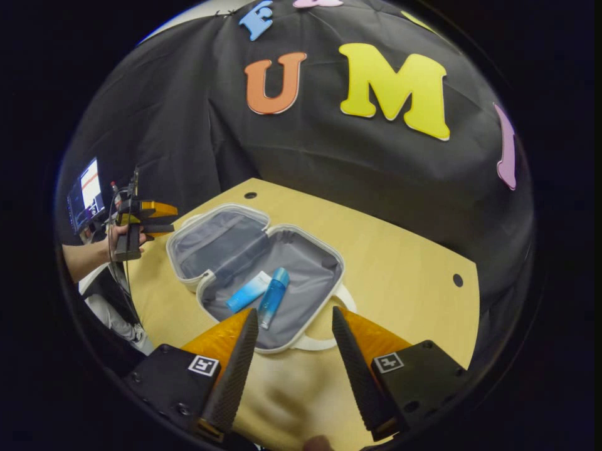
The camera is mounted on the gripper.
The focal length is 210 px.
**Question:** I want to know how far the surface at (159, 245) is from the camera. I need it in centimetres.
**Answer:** I'd say 50.9 centimetres.

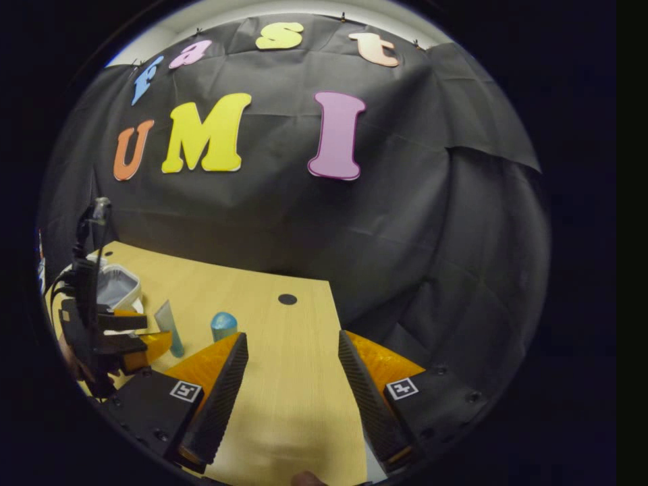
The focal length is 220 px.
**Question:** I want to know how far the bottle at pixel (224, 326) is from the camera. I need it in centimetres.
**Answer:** I'd say 27.5 centimetres.

